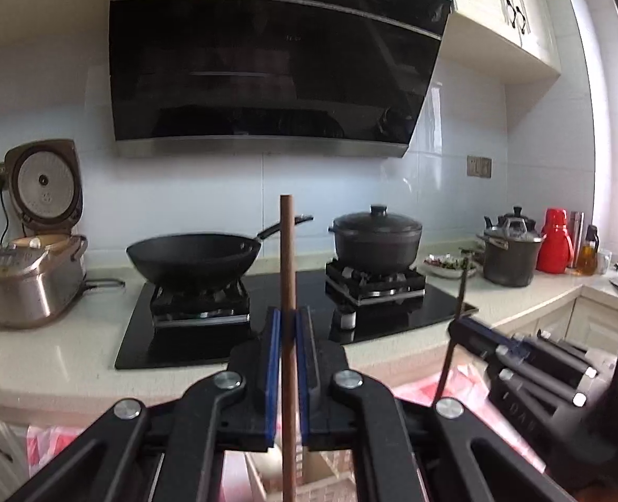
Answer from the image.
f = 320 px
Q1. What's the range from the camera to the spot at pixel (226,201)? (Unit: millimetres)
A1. 981mm

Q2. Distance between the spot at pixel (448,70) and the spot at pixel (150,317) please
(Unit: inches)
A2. 56.1in

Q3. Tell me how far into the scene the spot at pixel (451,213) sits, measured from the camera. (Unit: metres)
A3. 1.312m

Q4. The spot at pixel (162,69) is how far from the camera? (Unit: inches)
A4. 25.2in

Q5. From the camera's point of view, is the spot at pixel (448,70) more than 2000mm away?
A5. nope

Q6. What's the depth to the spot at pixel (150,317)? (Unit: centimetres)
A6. 65.9cm

